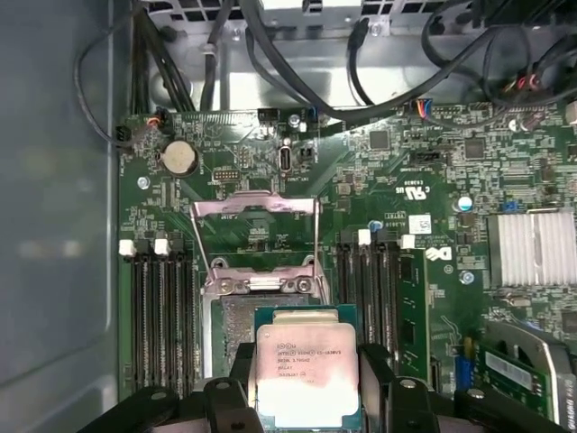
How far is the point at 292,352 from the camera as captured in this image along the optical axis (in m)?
0.155

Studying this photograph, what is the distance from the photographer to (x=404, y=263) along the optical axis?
7.84 inches

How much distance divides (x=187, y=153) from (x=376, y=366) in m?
0.158

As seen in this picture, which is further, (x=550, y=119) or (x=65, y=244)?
(x=550, y=119)

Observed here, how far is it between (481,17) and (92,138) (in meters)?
0.213

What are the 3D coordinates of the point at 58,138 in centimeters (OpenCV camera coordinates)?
(-11.0, -4.0, 17.1)

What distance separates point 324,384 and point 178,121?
0.567 ft

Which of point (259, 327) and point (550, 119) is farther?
point (550, 119)

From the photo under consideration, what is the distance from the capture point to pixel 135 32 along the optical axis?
24.0 cm

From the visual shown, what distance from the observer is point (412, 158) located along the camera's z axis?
218 millimetres

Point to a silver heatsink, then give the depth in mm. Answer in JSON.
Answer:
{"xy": [535, 248], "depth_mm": 204}

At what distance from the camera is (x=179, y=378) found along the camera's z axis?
0.211 meters

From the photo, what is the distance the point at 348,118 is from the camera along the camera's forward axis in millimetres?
211

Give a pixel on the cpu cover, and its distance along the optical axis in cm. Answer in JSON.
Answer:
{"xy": [257, 202], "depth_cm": 21.8}

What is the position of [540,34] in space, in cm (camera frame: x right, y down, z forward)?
(15.2, -11.1, 21.1)

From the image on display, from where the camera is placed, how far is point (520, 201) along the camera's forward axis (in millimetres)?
215

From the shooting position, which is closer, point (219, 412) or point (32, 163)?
point (219, 412)

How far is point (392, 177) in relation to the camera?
218 mm

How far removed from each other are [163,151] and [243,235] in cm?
7.1
